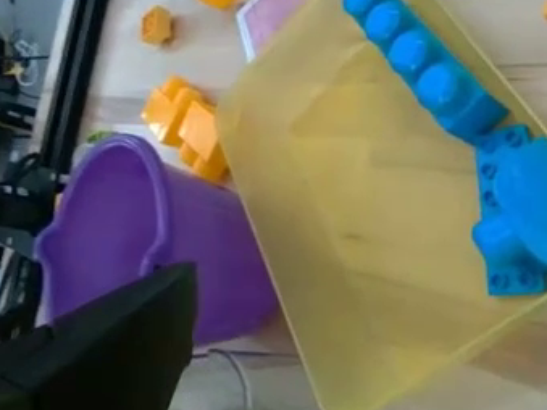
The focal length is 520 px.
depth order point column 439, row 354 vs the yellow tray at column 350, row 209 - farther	yellow tray at column 350, row 209
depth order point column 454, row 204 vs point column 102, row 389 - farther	point column 454, row 204
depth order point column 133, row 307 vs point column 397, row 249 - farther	point column 397, row 249
